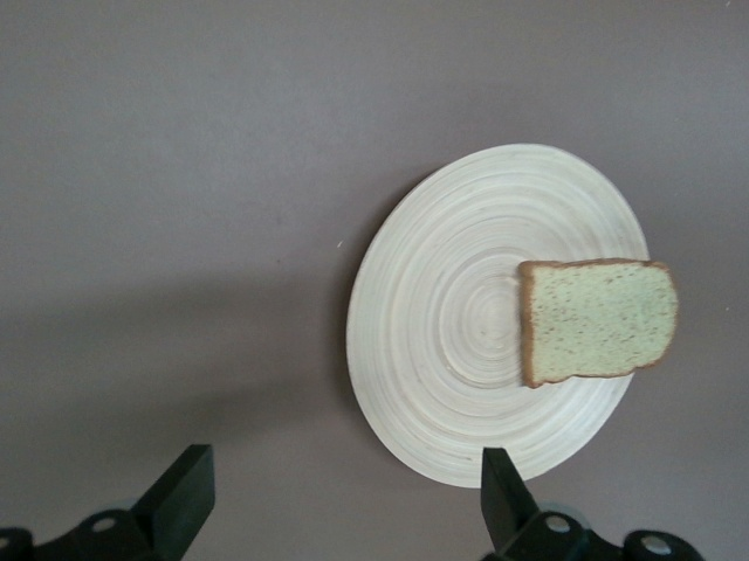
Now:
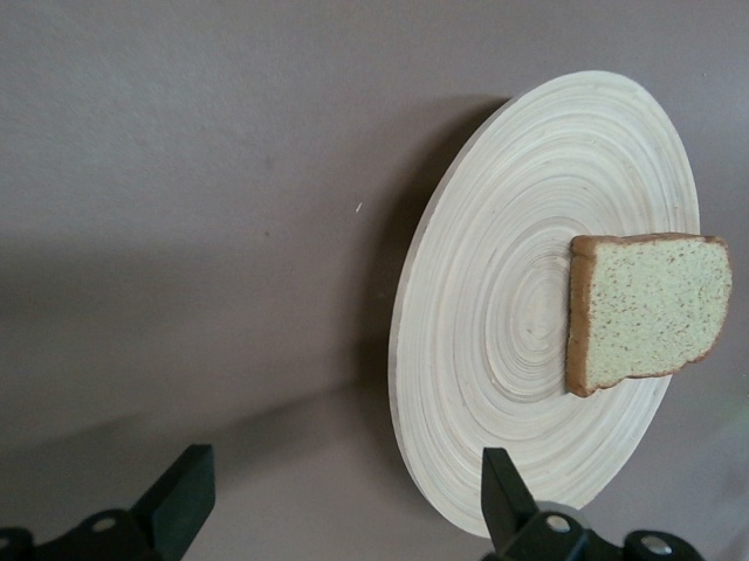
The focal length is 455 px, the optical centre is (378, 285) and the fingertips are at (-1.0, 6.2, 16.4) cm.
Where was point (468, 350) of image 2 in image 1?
[423, 342]
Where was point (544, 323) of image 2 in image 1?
[498, 327]
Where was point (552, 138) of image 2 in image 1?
[484, 191]
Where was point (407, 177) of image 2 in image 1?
[374, 223]
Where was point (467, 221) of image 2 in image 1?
[410, 252]
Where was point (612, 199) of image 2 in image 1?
[557, 232]
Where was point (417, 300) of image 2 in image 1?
[366, 304]
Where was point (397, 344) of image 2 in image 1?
[349, 331]
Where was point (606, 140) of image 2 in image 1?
[539, 189]
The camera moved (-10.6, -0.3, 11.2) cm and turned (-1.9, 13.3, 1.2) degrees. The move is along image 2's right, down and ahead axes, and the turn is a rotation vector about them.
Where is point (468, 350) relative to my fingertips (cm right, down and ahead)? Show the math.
In image 1: (423, 342)
Lens distortion: small
With the camera's turn undone = (423, 342) rotated by (1.9, -13.3, -1.2) degrees = (318, 327)
Parallax in x = 318 − 468 = -150 px
Pixels from centre = 318 − 378 = -60 px
Depth = (focal length × move right − pixels from centre × move ahead) ÷ parallax = (455 × (-10.6) − (-60) × 11.2) ÷ (-150) = (-4823 − (-672)) ÷ (-150) = -4151 ÷ (-150) = 27.7 cm
Right of the camera = (x − centre x) × depth ÷ focal length = (468 − 378) × 27.7 ÷ 455 = 5.5 cm
Down from the camera = (y − centre y) × depth ÷ focal length = (350 − 285) × 27.7 ÷ 455 = 4.0 cm
From the fingertips = (right, down, depth) − fingertips = (5.5, 4.0, 27.7) − (-1.0, 6.2, 16.4) = (6.5, -2.2, 11.3) cm
Would closing now pinch that exact spot? no
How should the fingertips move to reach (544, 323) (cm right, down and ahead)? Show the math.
In image 1: (498, 327)
Lens distortion: small
With the camera's turn undone = (498, 327) rotated by (1.9, -13.3, -1.2) degrees = (390, 309)
Parallax in x = 390 − 544 = -154 px
Pixels from centre = 390 − 378 = 12 px
Depth = (focal length × move right − pixels from centre × move ahead) ÷ parallax = (455 × (-10.6) − 12 × 11.2) ÷ (-154) = (-4823 − 134.4) ÷ (-154) = -4957.4 ÷ (-154) = 32.2 cm
Right of the camera = (x − centre x) × depth ÷ focal length = (544 − 378) × 32.2 ÷ 455 = 11.7 cm
Down from the camera = (y − centre y) × depth ÷ focal length = (323 − 285) × 32.2 ÷ 455 = 2.7 cm
From the fingertips = (right, down, depth) − fingertips = (11.7, 2.7, 32.2) − (-1.0, 6.2, 16.4) = (12.7, -3.5, 15.8) cm
Would closing now pinch that exact spot? no
